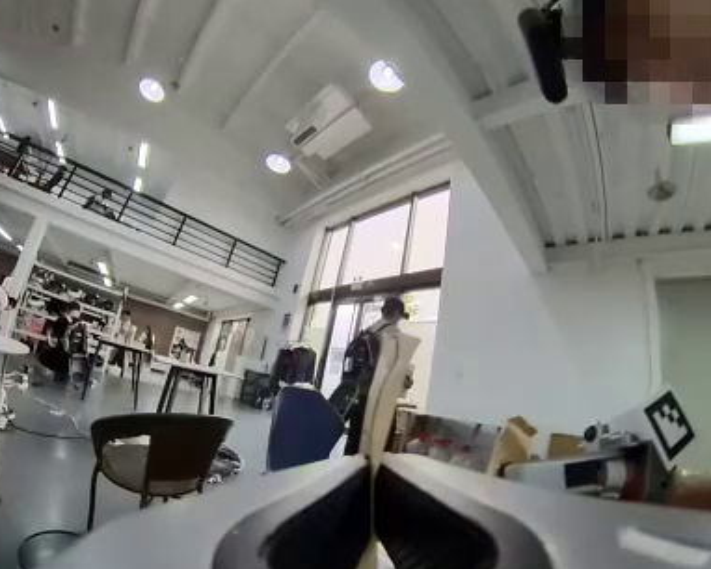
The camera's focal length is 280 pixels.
What's the depth to the spot at pixel 443,142, in centimeters? Leave out the unit.
406

The spot at pixel 207,350 or the spot at pixel 438,246, which one's closer?
spot at pixel 438,246

depth of the spot at pixel 283,179
Give it in centimeters. Leave out the unit.
651

Compared with the spot at pixel 525,307, is the spot at pixel 131,138 farther from the camera?
Yep

Depth of the spot at pixel 466,352 from the viewer, in centimeters? Leave out the unit.
289

Please give distance of the spot at pixel 525,307 from the spot at pixel 466,352. Give it in centimeters. Leave out the unit.
80

